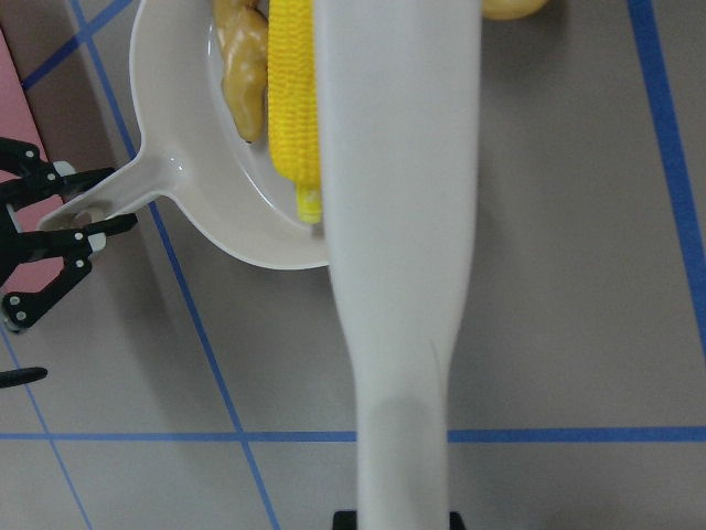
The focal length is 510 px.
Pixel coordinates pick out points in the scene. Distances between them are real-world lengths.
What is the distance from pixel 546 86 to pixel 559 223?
76 millimetres

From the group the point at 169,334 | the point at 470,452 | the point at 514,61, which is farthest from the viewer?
the point at 169,334

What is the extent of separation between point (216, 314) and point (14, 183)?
0.619 ft

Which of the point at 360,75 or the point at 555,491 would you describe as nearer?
the point at 360,75

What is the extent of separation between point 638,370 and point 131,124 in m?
0.431

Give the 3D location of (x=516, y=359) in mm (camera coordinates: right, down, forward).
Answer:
(106, 63, 333)

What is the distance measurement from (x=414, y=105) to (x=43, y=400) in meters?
0.770

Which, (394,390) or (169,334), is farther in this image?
(169,334)

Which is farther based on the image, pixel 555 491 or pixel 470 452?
pixel 470 452

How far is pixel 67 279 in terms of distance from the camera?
1.175 feet

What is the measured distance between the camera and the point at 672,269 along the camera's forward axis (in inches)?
10.73

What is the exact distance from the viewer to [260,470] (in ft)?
1.654

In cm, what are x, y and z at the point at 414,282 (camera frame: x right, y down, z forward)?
(1.3, 0.4, 11.1)

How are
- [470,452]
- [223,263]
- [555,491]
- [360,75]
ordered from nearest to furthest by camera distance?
1. [360,75]
2. [555,491]
3. [470,452]
4. [223,263]

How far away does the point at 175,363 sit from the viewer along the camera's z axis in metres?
0.521

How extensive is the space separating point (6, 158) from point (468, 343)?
0.350 metres

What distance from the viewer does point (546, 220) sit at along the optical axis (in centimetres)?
29.8

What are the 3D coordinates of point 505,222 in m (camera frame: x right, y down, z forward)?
(0.092, -0.025, 0.310)

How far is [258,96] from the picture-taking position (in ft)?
1.139

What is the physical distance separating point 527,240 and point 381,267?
21.9 cm

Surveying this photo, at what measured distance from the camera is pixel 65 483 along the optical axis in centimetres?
74.4

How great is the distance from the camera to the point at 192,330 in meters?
0.492

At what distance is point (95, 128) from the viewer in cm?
47.2
